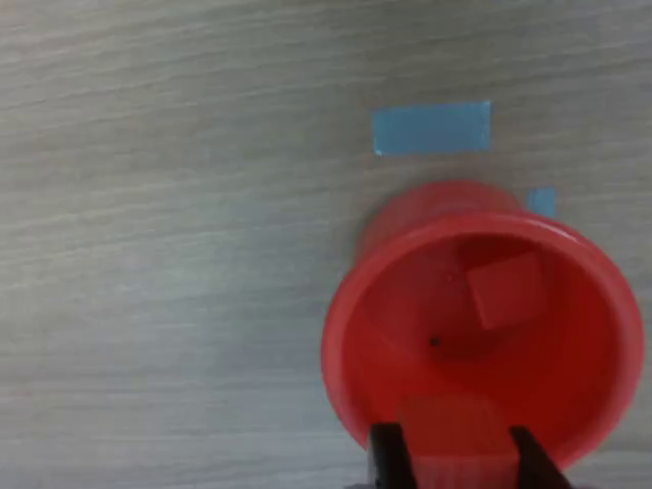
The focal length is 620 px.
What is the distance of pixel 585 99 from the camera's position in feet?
0.76

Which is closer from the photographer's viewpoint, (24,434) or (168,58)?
(168,58)

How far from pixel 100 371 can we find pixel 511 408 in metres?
0.18

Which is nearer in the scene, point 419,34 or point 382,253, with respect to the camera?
point 382,253

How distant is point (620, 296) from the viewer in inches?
7.01

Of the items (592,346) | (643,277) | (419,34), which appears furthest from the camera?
(643,277)

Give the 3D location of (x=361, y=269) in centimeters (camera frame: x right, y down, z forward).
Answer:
(1.1, 0.7, 18.2)

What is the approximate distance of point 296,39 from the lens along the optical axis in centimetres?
23.0

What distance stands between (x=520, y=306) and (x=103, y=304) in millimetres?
175

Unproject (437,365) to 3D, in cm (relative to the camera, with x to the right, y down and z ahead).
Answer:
(4.7, 5.0, 26.1)

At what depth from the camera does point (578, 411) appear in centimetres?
20.1

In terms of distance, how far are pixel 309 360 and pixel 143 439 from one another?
9.2 centimetres

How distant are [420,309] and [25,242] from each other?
168mm

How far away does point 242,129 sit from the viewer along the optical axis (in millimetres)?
242

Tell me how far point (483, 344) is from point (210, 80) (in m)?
0.15

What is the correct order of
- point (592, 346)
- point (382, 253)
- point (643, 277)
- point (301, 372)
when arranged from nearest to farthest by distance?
point (382, 253), point (592, 346), point (643, 277), point (301, 372)

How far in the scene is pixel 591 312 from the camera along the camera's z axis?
0.20 meters

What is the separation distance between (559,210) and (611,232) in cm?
2.3

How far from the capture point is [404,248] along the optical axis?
17.9cm

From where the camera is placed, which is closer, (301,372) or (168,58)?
(168,58)

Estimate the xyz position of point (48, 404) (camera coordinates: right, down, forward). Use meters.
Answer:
(-0.129, 0.074, 0.294)

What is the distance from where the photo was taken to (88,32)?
234 millimetres

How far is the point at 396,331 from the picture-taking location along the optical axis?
0.860ft
